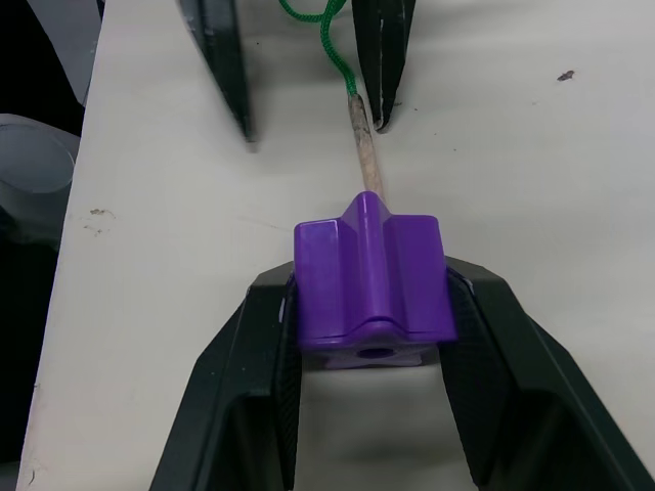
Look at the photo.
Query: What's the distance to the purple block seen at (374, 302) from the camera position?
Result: Around 0.070 m
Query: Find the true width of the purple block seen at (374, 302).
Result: Around 0.030 m
